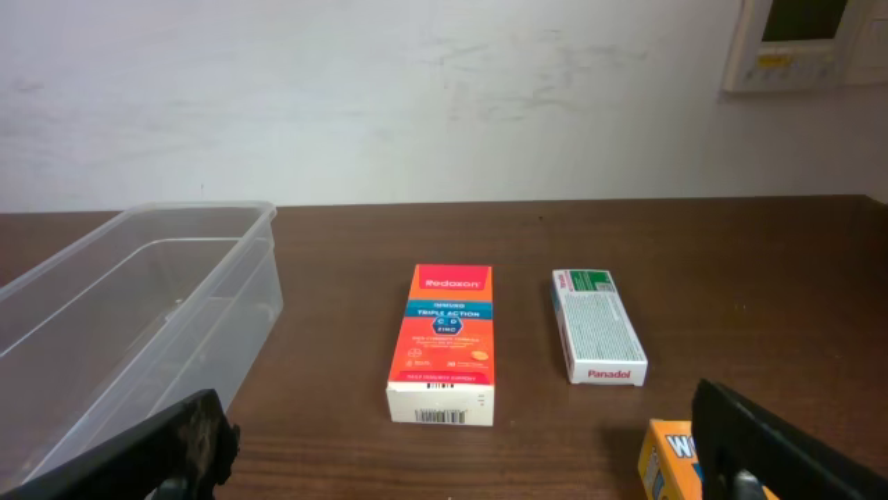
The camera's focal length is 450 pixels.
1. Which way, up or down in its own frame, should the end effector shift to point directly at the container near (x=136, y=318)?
Down.
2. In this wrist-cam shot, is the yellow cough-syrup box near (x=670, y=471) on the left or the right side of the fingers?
Right.
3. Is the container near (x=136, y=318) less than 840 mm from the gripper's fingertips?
Yep.
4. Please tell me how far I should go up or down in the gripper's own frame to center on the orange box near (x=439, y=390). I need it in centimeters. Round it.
13 cm down.
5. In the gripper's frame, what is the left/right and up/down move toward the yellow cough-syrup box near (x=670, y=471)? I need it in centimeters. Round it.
11 cm to the right, 12 cm down.
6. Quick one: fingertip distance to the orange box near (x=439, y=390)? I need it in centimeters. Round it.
19 cm.
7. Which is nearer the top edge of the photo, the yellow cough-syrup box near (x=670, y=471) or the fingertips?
The fingertips.
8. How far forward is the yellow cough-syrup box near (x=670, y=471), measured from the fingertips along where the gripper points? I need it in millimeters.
86 mm.
